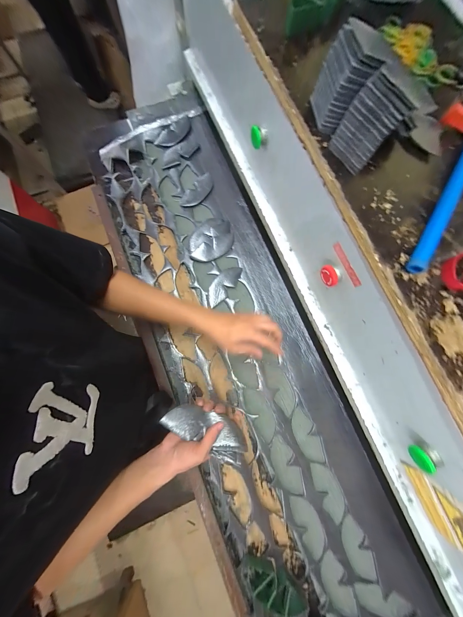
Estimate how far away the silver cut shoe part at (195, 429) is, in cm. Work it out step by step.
Edge pixels: (167, 411), (246, 452)
True size: about 15.8 cm
Apparent size = sqrt((246 - 167)^2 + (452 - 411)^2) = 89 px
Focal length: about 210 px
Distance from the camera = focal length * true size / apparent size = 210 * 15.8 / 89 = 37.3 cm
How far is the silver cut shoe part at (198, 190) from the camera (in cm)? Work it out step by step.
Edge pixels: (209, 174), (181, 206)
True size: about 13.2 cm
Apparent size = sqrt((209 - 181)^2 + (206 - 174)^2) = 43 px
Distance from the camera = focal length * true size / apparent size = 210 * 13.2 / 43 = 64.5 cm
